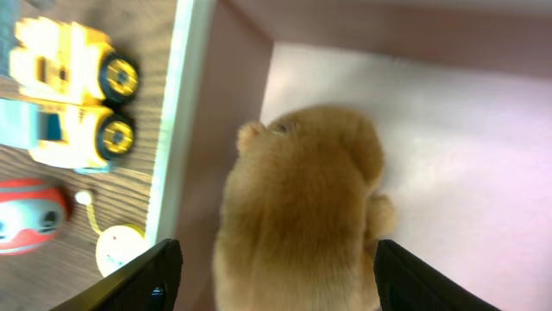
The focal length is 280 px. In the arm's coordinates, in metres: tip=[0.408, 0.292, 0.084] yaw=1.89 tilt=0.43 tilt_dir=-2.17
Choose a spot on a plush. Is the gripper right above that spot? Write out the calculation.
Plush: at (301, 207)
Spot straight below the gripper: (277, 250)
Gap right in the image ≈ 0.007 m
Gap up in the image ≈ 0.016 m
Image right, in the arm's axes = (cos(yaw), sin(yaw)) = (cos(1.89), sin(1.89)) = (-0.314, 0.949)
Image up, in the arm's axes = (-sin(yaw), cos(yaw)) = (-0.949, -0.314)
Move = gap right * image right + gap up * image up = 0.007 * (-0.314, 0.949) + 0.016 * (-0.949, -0.314) = (-0.017, 0.002) m
Goal = tip + move = (0.408, 0.292) + (-0.017, 0.002) = (0.391, 0.294) m
Distance to move = sqrt((-0.017)^2 + 0.002^2) = 0.017 m
Lined up (within 0.02 m)? 0.017 < 0.02, so yes
